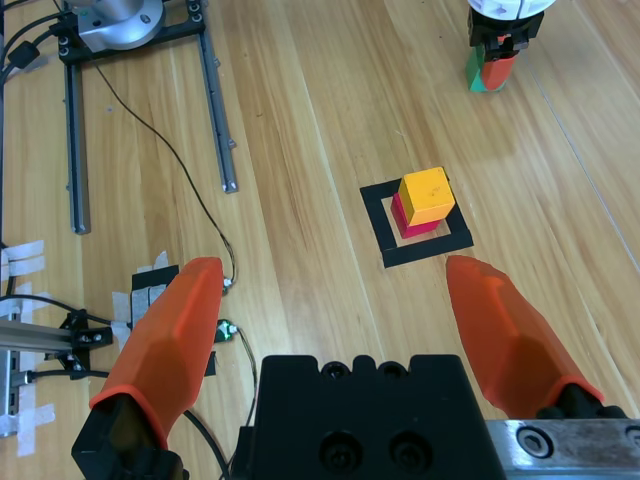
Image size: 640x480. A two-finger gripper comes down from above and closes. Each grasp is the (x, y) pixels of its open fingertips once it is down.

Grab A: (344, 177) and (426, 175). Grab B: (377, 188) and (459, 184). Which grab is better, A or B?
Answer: B

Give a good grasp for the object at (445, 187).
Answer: [[411, 167], [438, 239]]

